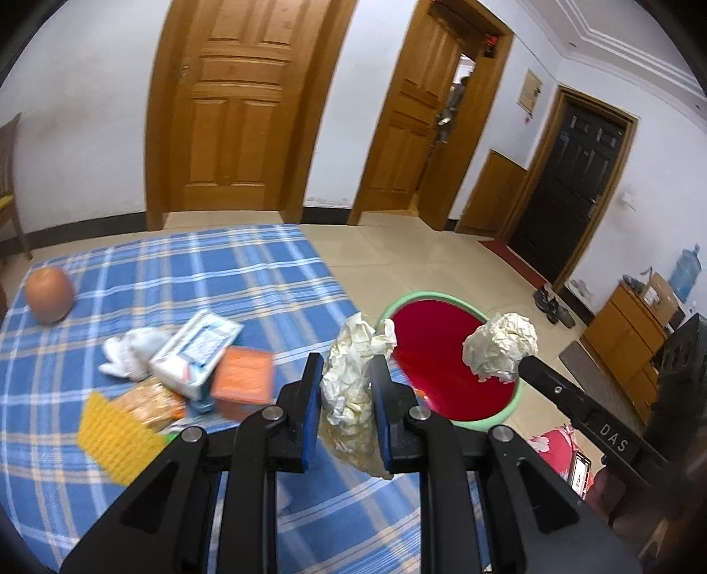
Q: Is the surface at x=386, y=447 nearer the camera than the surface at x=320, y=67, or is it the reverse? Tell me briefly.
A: That would be the surface at x=386, y=447.
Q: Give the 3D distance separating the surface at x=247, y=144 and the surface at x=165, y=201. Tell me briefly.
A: Roughly 62.7 cm.
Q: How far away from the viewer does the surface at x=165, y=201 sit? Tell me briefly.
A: Its depth is about 133.6 cm.
